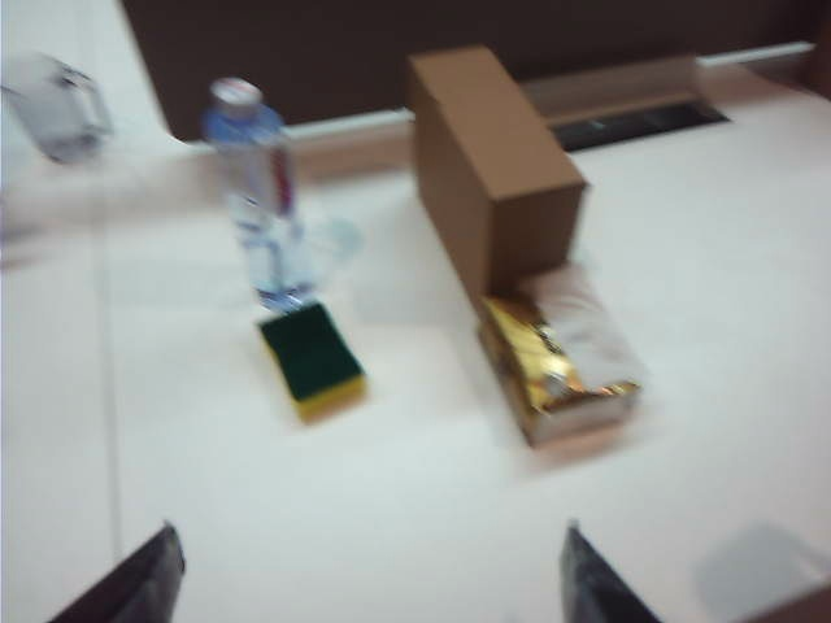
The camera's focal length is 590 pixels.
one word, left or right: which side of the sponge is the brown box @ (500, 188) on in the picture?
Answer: right
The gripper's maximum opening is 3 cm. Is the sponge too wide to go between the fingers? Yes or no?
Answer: yes
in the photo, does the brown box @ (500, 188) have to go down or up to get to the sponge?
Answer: down
